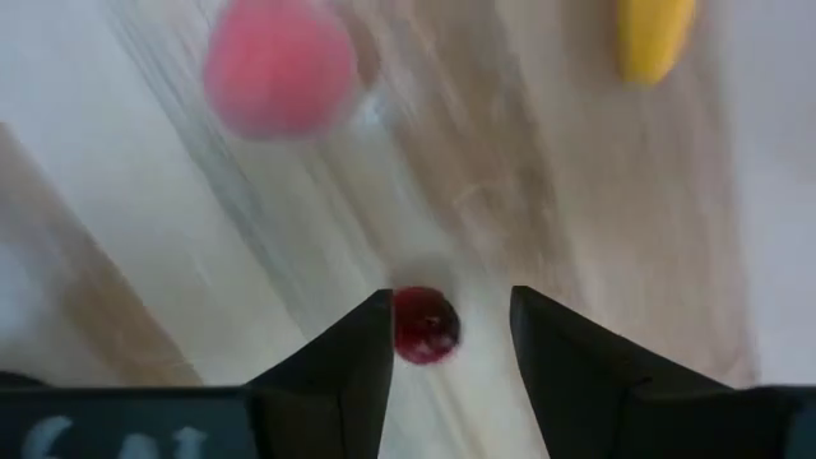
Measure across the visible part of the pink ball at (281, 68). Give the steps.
True size: about 3.8 cm
Edges: (204, 68), (355, 68)
Size in pixels = 355 - 204 = 151 px
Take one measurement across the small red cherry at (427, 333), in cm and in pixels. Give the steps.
True size: about 2.2 cm
Edges: (425, 287), (429, 362)
Size in pixels = sqrt((429 - 425)^2 + (362 - 287)^2) = 75 px
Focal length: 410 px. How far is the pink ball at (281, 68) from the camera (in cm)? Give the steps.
Depth = focal length * true size / size in pixels = 410 * 3.8 / 151 = 10.3 cm
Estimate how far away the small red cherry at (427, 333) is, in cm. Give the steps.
Depth = focal length * true size / size in pixels = 410 * 2.2 / 75 = 12.0 cm
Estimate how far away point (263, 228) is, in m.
0.120
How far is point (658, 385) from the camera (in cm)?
5.8
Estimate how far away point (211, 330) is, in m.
0.136
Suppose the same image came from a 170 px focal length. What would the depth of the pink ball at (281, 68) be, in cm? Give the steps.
Depth = focal length * true size / size in pixels = 170 * 3.8 / 151 = 4.3 cm
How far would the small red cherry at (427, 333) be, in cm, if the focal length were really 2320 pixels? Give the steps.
Depth = focal length * true size / size in pixels = 2320 * 2.2 / 75 = 68.1 cm
